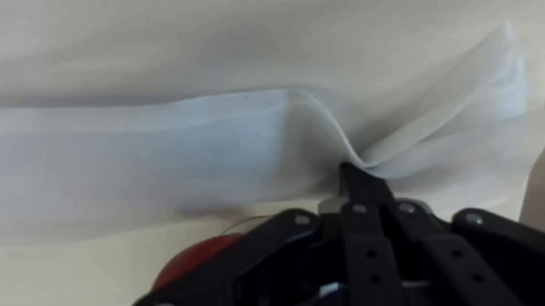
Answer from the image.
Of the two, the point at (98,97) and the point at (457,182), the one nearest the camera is the point at (98,97).
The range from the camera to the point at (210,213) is 17.8 centimetres.
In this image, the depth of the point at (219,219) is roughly 18.1 centimetres.
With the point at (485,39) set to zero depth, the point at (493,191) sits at 4.9 centimetres.
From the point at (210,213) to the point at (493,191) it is 12.1 centimetres.
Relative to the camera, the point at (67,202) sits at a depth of 17.0 centimetres.
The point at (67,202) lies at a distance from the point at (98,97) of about 5.4 centimetres.
